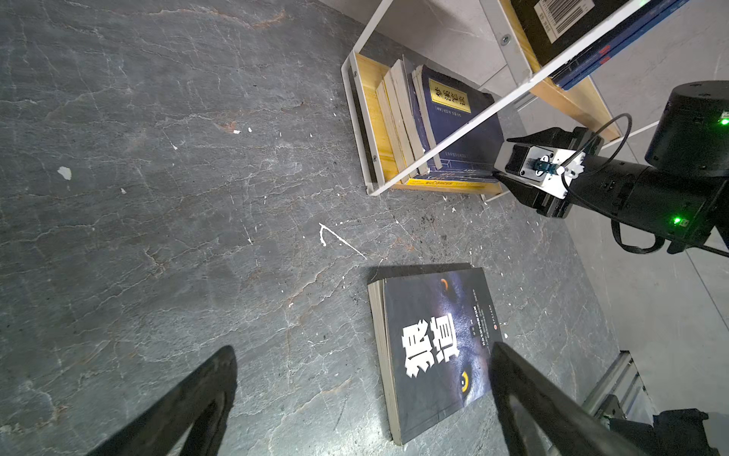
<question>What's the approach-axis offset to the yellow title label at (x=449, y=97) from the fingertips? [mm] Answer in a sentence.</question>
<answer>The yellow title label at (x=449, y=97) lies ahead of the gripper tips, along the gripper axis, by 311mm.</answer>
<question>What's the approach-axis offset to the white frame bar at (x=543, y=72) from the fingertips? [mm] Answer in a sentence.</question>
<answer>The white frame bar at (x=543, y=72) lies ahead of the gripper tips, along the gripper axis, by 142mm.</answer>
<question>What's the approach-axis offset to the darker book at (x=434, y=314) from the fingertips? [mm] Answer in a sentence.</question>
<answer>The darker book at (x=434, y=314) lies ahead of the gripper tips, along the gripper axis, by 162mm.</answer>
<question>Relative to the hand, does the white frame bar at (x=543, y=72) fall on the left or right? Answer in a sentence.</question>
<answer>To center on the white frame bar at (x=543, y=72), the arm must translate right.</answer>
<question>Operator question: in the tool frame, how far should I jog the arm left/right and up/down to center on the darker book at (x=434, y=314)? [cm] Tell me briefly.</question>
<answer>Go 8.5cm right and 14.7cm down.</answer>
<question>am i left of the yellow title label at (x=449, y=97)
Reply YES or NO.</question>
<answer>YES</answer>
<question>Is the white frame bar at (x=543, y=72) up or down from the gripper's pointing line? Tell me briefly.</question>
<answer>Go up.</answer>
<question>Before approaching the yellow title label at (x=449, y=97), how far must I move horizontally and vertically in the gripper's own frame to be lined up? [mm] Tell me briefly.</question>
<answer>Move 115mm right and 69mm up.</answer>
